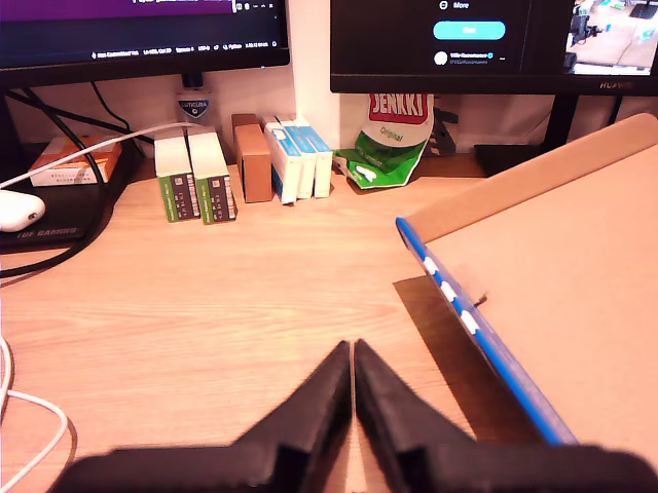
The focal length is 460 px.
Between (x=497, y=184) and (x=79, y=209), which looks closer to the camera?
(x=497, y=184)

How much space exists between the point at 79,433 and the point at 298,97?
16.87 inches

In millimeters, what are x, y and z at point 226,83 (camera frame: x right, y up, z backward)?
(-137, 207, -560)

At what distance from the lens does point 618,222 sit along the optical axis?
0.296 m

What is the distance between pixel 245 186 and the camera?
1.629 feet

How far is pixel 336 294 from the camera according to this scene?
37.1cm

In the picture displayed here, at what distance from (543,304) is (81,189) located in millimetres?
458

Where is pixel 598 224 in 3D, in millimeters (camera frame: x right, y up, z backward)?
(165, 20, -298)

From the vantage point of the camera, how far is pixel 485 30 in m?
0.443

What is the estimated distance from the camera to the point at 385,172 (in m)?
0.548

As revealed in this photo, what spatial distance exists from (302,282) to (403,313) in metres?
0.088

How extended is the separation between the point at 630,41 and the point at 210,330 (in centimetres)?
45.9

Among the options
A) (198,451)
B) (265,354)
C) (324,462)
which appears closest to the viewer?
(198,451)

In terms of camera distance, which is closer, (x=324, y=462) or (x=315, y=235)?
(x=324, y=462)

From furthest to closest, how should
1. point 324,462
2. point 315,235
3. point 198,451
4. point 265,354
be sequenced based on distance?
point 315,235 → point 265,354 → point 324,462 → point 198,451

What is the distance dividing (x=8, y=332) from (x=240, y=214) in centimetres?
22.4

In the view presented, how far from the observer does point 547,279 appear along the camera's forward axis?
278 millimetres

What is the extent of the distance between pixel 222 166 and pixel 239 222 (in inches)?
2.26

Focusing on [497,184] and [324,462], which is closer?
[324,462]

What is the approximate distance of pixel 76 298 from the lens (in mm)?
369

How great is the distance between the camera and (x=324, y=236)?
448mm

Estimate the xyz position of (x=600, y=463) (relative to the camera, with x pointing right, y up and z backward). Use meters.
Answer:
(0.030, -0.024, -0.054)

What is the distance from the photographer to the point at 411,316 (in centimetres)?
34.8
